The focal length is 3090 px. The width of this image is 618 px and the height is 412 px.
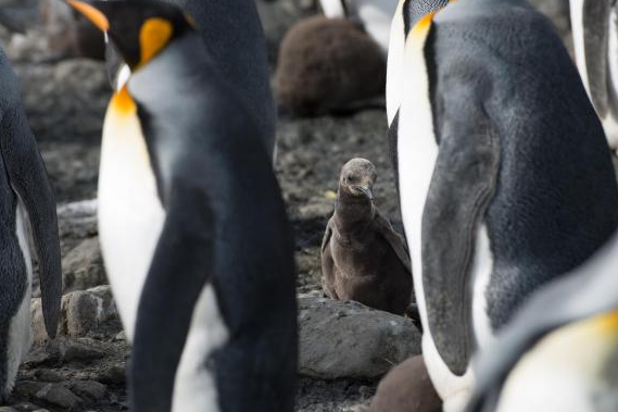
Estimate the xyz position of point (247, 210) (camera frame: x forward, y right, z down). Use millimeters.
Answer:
(6514, -130, 9)

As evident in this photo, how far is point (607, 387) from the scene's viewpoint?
17.8ft

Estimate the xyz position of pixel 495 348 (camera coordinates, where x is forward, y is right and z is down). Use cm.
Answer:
(563, 34, 26)

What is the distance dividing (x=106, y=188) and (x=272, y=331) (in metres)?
0.66

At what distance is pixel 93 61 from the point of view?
17.9 metres

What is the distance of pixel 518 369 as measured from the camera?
5.55m

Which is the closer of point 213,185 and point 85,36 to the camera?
point 213,185

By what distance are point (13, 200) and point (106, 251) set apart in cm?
179

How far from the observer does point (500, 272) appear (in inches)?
295

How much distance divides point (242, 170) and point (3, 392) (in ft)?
8.26

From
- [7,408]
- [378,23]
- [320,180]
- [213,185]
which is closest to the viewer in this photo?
[213,185]

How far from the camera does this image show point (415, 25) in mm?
9169

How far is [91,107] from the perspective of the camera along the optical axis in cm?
1675

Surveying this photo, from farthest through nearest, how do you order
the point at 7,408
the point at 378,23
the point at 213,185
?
1. the point at 378,23
2. the point at 7,408
3. the point at 213,185

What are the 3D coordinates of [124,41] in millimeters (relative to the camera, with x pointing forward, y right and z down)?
(6962, -416, -369)

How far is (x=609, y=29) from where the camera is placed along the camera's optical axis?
13.6 metres

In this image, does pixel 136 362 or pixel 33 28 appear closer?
pixel 136 362

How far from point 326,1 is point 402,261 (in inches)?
319

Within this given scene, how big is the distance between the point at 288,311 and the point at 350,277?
10.2ft

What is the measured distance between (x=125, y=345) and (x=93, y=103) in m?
7.02

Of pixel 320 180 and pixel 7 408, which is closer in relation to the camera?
pixel 7 408

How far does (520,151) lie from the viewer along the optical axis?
7.52 m

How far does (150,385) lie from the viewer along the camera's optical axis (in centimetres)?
620
